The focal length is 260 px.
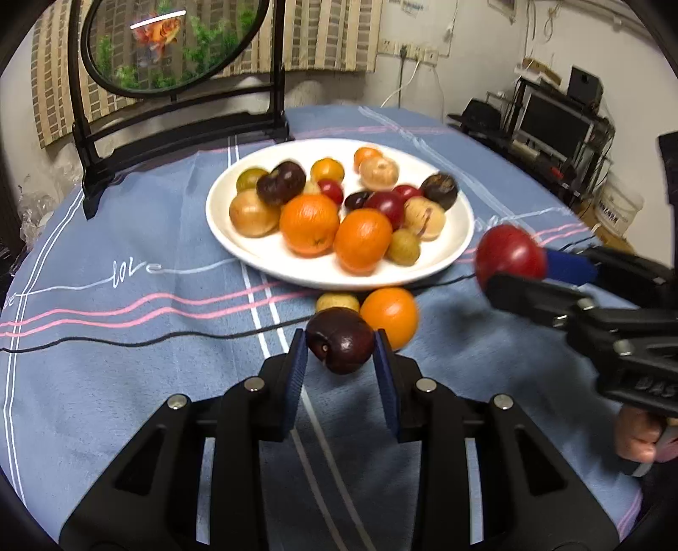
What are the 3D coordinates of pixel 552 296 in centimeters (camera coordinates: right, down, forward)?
(8.4, 1.1, 7.7)

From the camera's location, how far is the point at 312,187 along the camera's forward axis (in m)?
0.209

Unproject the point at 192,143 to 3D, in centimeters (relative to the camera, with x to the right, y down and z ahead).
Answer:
(-23.6, -20.3, 33.7)

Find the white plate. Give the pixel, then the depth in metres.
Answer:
[237,250], 0.164 metres

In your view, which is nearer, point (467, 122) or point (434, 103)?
point (467, 122)

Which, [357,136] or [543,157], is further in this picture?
[543,157]

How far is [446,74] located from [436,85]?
3.78 inches

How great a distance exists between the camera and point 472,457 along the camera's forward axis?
110 millimetres

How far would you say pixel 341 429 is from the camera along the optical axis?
126 millimetres

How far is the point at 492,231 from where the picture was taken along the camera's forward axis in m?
0.114

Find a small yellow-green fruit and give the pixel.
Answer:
(338, 302)

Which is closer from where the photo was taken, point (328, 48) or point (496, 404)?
point (496, 404)

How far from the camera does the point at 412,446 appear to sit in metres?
0.118

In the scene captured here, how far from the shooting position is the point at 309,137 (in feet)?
1.310

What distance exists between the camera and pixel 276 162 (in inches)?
11.52

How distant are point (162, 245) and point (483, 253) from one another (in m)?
0.259

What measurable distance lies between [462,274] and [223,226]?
206mm

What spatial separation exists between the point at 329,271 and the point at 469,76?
1.495m

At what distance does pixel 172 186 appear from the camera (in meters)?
0.280

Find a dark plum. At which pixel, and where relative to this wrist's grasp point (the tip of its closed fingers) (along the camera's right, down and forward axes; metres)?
[340, 340], offset (0.001, -0.005, -0.024)
